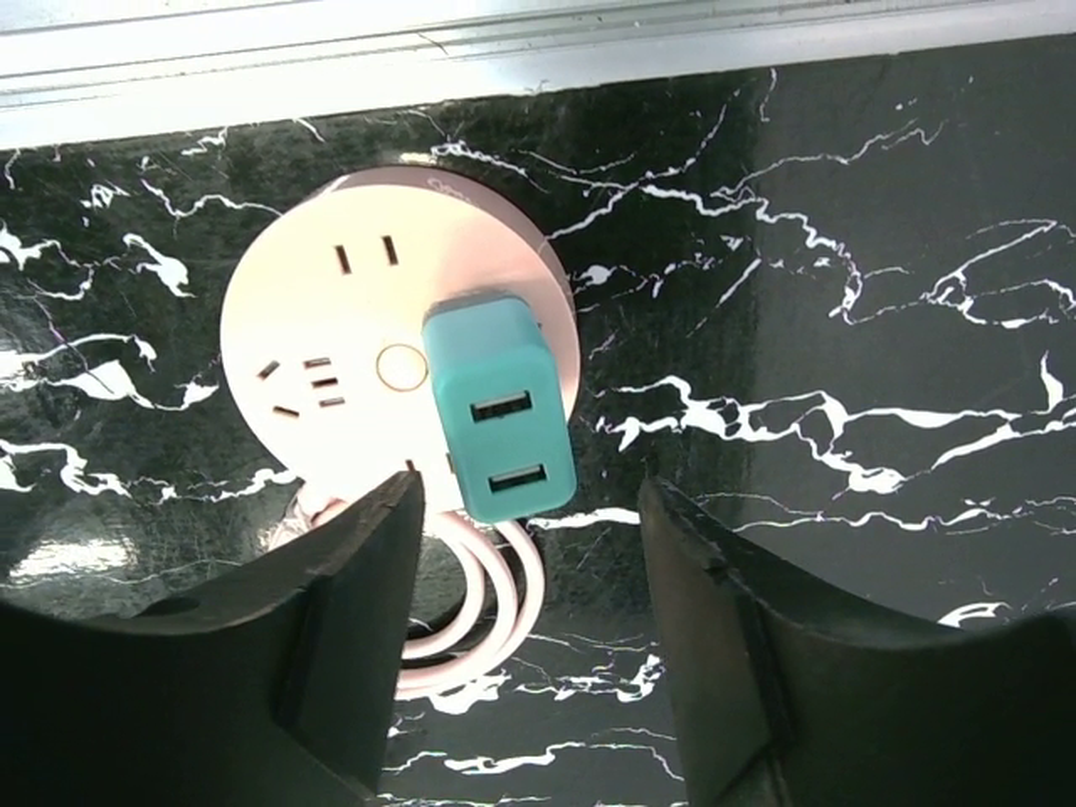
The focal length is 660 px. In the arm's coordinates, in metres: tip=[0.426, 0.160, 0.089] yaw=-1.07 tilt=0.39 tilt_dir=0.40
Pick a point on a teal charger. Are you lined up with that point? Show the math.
Teal charger: at (495, 379)
Spot straight below the gripper: (531, 492)
Offset right in the image ~ -0.007 m
Offset up in the image ~ 0.028 m
Image right, in the arm's axes = (cos(yaw), sin(yaw)) = (cos(-1.07), sin(-1.07)) = (0.480, -0.877)
Image up, in the arm's axes = (-sin(yaw), cos(yaw)) = (0.877, 0.480)
Move = offset right * image right + offset up * image up = -0.007 * (0.480, -0.877) + 0.028 * (0.877, 0.480) = (0.021, 0.020) m
Target = tip + move = (0.426, 0.160) + (0.021, 0.020) = (0.447, 0.180) m
Distance to move = sqrt(0.021**2 + 0.020**2) = 0.029 m
Lined up (within 0.02 m)? 0.029 >= 0.02, so no
